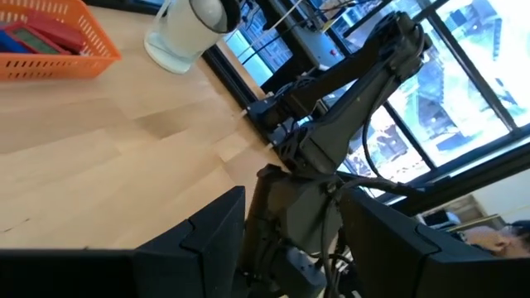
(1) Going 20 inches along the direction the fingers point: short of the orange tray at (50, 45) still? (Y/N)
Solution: N
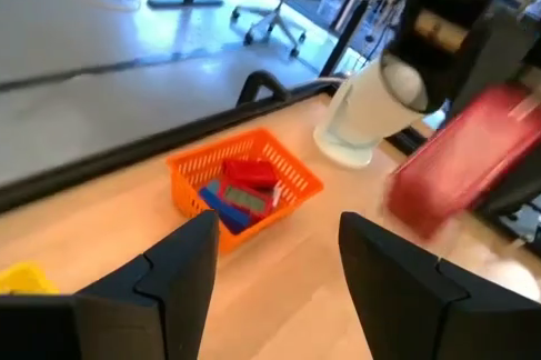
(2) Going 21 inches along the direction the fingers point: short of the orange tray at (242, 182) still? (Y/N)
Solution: N
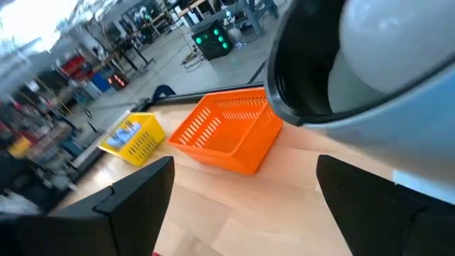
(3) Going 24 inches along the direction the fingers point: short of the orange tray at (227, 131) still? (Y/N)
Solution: N
